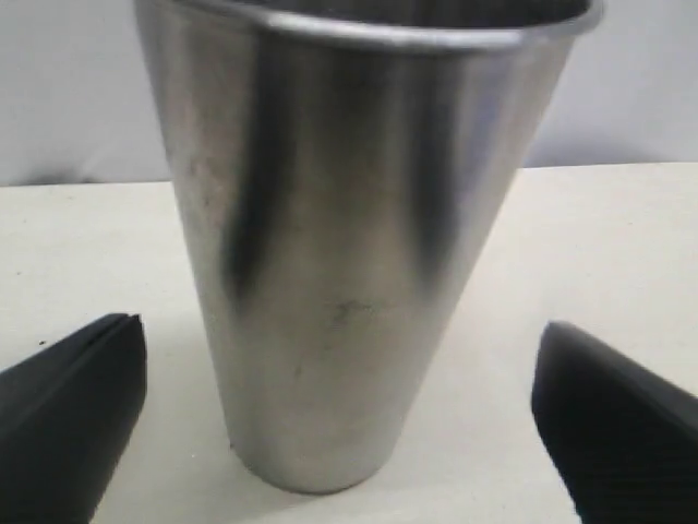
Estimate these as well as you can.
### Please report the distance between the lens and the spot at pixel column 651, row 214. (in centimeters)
Approximately 31.6 cm.

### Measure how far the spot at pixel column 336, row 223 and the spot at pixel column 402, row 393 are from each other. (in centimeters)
I get 7.5 cm.

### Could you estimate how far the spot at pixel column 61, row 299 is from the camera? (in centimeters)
The camera is 21.7 cm from the spot at pixel column 61, row 299.

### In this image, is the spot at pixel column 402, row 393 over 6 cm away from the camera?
Yes

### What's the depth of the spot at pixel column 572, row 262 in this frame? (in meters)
Its depth is about 0.272 m.

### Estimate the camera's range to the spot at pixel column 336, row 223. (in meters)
I'd estimate 0.088 m.

